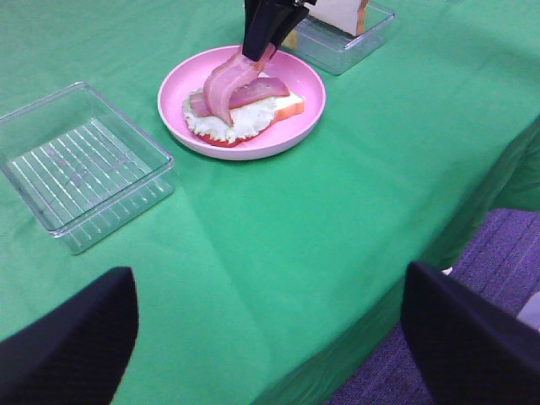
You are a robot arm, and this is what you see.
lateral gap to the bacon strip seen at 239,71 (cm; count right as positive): -2.8
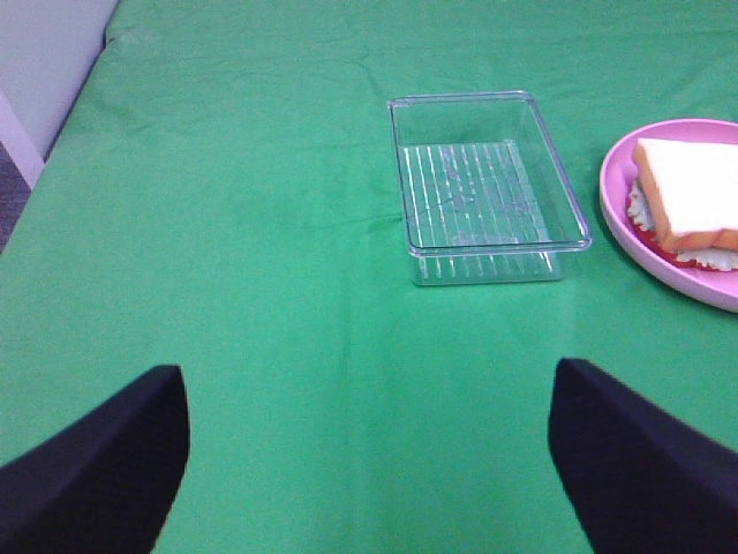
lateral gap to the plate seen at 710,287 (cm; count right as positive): 24.8
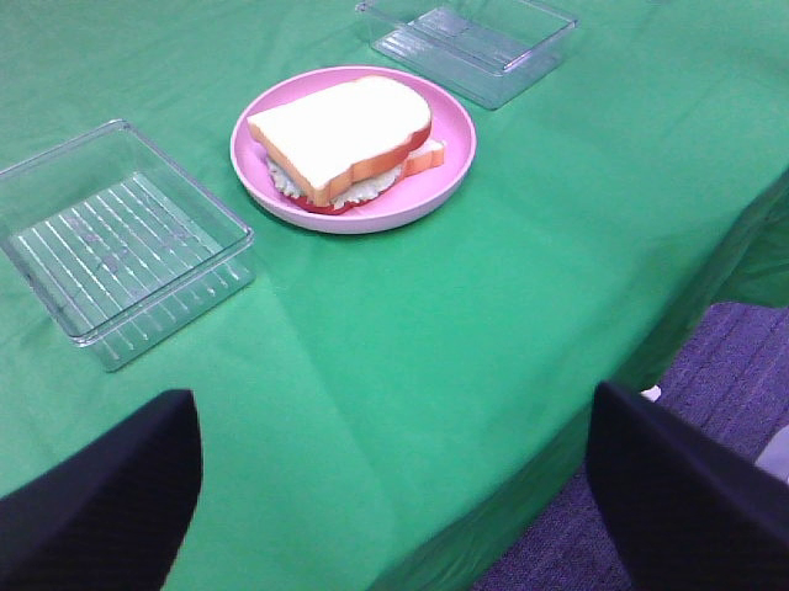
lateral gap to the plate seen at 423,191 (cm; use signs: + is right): 3.3
